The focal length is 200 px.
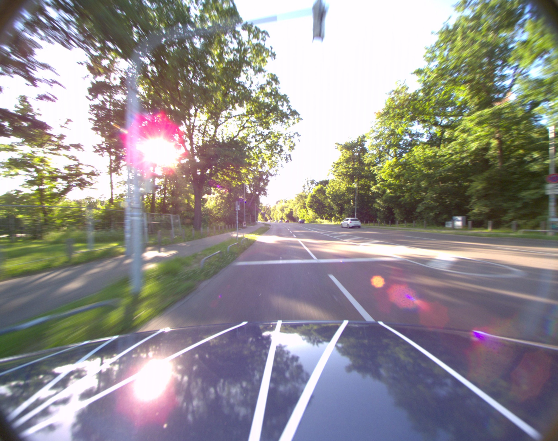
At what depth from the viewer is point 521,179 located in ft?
49.5

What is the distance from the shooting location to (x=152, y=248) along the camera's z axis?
11091 mm

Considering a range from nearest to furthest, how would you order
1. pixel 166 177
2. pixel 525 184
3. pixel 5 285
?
pixel 5 285, pixel 525 184, pixel 166 177

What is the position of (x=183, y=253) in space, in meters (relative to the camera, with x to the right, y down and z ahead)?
(-4.75, 1.54, 9.68)

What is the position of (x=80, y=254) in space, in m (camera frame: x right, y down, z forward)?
(-8.41, 1.33, 8.25)

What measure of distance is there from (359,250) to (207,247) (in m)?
8.64

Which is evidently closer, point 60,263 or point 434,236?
point 60,263

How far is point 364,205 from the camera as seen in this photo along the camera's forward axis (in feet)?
141

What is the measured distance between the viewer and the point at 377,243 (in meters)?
12.0

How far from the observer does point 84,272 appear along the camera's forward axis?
636cm

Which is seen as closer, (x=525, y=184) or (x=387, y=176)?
(x=525, y=184)

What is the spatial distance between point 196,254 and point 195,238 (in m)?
8.34

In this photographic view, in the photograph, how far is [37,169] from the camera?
1774 cm

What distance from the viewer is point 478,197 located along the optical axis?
18.9 metres

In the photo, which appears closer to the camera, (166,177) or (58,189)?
(58,189)

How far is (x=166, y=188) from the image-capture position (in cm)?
3083

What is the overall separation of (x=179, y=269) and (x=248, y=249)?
17.1ft

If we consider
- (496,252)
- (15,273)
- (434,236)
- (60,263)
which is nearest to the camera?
(15,273)

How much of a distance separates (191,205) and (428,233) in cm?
3749

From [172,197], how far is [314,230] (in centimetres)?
2526

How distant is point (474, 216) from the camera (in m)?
18.7

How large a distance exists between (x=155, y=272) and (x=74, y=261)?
4.25 meters

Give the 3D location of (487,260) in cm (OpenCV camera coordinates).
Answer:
(718, 131, 678)
